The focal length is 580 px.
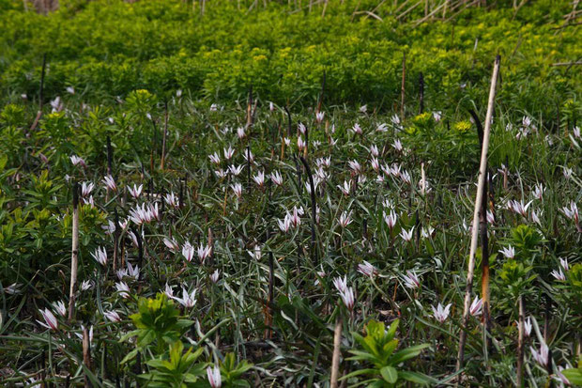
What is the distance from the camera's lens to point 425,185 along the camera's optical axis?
3.40 metres

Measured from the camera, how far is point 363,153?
166 inches

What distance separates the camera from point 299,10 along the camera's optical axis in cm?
816

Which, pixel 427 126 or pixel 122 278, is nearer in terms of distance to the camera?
pixel 122 278

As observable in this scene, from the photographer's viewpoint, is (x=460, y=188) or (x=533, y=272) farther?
(x=460, y=188)

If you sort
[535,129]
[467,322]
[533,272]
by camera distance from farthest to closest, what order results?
[535,129]
[533,272]
[467,322]

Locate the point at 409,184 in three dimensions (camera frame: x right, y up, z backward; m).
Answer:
(0.73, 0.06, -3.61)

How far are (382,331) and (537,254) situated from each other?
1.17m

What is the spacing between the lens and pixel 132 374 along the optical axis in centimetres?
201

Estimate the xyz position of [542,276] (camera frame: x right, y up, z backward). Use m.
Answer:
(1.18, -0.39, -2.75)

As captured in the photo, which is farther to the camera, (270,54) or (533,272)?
(270,54)

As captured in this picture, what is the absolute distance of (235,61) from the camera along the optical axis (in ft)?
18.6

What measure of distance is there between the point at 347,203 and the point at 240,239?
2.30 ft

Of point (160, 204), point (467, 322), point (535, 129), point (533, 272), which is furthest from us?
point (535, 129)

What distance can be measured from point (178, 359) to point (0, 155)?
116 inches

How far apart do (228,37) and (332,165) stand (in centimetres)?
370

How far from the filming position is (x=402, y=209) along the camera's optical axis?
3.35 meters

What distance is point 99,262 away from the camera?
2.92m

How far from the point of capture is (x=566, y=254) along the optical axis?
2857 millimetres

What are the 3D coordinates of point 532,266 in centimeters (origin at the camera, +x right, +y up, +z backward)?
(104, -31, -252)

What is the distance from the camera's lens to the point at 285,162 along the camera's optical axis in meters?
4.07

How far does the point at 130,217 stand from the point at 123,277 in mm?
491

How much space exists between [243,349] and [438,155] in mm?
2145
